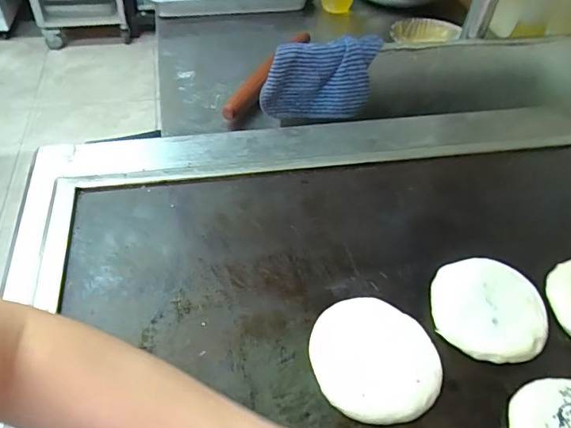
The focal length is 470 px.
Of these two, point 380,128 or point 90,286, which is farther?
point 380,128

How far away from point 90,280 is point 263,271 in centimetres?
18.7

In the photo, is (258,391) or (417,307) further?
(417,307)

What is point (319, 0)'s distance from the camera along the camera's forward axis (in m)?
1.128

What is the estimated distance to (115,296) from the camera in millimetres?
481

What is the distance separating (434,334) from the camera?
1.542ft

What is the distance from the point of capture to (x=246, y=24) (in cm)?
115.6

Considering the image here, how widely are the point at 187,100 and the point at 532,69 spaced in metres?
0.612

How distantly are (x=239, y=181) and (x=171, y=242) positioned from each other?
0.128m

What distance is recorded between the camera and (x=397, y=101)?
2.629 feet

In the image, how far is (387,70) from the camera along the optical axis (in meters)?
0.753

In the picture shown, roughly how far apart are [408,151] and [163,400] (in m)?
0.505

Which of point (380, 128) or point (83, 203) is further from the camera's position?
point (380, 128)

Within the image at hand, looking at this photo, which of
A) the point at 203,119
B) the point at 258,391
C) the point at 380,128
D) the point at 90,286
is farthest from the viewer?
the point at 203,119

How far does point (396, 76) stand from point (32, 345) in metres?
0.666

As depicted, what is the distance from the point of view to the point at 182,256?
525 millimetres

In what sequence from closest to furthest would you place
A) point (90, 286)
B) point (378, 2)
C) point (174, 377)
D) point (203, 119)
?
point (174, 377), point (90, 286), point (203, 119), point (378, 2)

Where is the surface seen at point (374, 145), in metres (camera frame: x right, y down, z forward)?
(0.130, -0.100, 0.688)

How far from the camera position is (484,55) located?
788 mm

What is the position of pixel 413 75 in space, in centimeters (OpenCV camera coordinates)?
(21.0, -22.8, 77.8)

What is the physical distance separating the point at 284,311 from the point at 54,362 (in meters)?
0.244

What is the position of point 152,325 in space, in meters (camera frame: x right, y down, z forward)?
(-0.132, 0.111, 0.458)

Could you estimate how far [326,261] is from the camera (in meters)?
0.529
